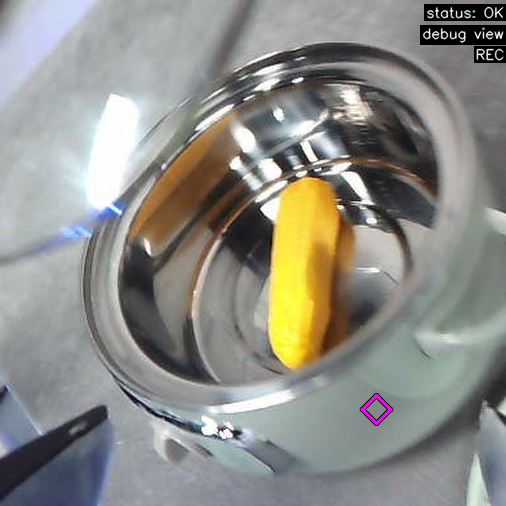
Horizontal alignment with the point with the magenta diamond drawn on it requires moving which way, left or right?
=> Right.
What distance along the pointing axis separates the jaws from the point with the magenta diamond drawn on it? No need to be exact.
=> 6in.
